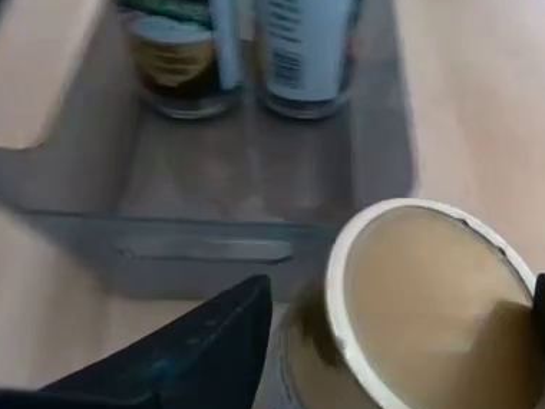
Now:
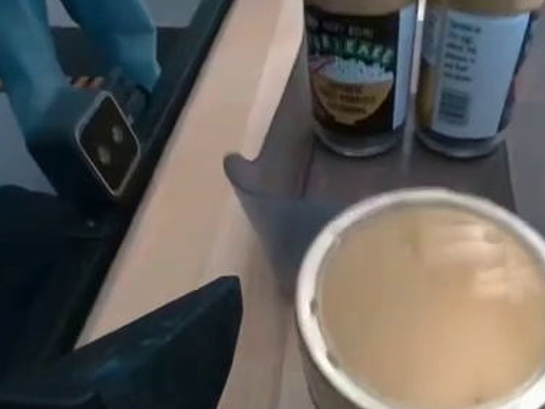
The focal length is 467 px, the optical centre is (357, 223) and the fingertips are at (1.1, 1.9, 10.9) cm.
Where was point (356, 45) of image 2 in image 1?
[162, 0]
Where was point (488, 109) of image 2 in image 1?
[322, 72]
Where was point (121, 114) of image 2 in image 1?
out of view
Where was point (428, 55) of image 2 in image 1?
[253, 9]
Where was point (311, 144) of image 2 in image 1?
[137, 105]
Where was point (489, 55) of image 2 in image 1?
[315, 16]
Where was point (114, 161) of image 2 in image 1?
out of view
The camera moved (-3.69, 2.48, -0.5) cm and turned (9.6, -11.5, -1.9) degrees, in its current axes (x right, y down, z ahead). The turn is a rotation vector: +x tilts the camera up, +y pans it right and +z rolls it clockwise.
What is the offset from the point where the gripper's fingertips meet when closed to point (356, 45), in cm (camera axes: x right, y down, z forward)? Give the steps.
Same point in image 1: (162, 0)
Lens distortion: small
With the camera's turn undone = (162, 0) rotated by (-9.6, 11.5, 1.9) degrees = (278, 95)
Disparity in x = 278 - 356 = -78 px
Pixels from centre = 278 - 357 = -79 px
Depth = (focal length * move right - pixels from centre * move ahead) / disparity = (467 * (-3.69) - (-79) * (-0.5)) / (-78) = (-1723.23 - 39.5) / (-78) = -1762.73 / (-78) = 22.6 cm
Right of the camera = (x - centre x) * depth / focal length = (356 - 357) * 22.6 / 467 = 0.0 cm
Down from the camera = (y - centre y) * depth / focal length = (45 - 223) * 22.6 / 467 = -8.6 cm
From the fingertips = (right, down, depth) - fingertips = (0.0, -8.6, 22.6) - (1.1, 1.9, 10.9) = (-1.1, -10.5, 11.7) cm
Between the fingers? no
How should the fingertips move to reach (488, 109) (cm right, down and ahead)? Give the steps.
Same point in image 1: (322, 72)
Lens distortion: small
With the camera's turn undone = (322, 72) rotated by (-9.6, 11.5, 1.9) degrees = (419, 155)
Disparity in x = 419 - 488 = -69 px
Pixels from centre = 419 - 357 = 62 px
Depth = (focal length * move right - pixels from centre * move ahead) / disparity = (467 * (-3.69) - 62 * (-0.5)) / (-69) = (-1723.23 - (-31)) / (-69) = -1692.23 / (-69) = 24.5 cm
Right of the camera = (x - centre x) * depth / focal length = (488 - 357) * 24.5 / 467 = 6.9 cm
Down from the camera = (y - centre y) * depth / focal length = (109 - 223) * 24.5 / 467 = -6.0 cm
From the fingertips = (right, down, depth) - fingertips = (6.9, -6.0, 24.5) - (1.1, 1.9, 10.9) = (5.8, -7.9, 13.6) cm
Between the fingers? no
